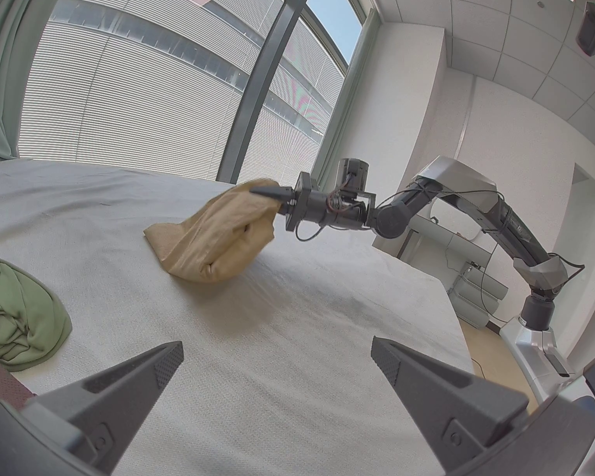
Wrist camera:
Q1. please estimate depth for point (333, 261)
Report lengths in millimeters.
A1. 597 millimeters.

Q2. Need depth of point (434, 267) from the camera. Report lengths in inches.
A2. 89.9 inches.

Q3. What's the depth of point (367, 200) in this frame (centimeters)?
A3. 36.4 centimeters.

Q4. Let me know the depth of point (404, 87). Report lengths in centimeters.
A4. 167.8 centimeters.

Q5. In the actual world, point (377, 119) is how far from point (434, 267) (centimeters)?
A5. 183.5 centimeters.

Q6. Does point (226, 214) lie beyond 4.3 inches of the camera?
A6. Yes.

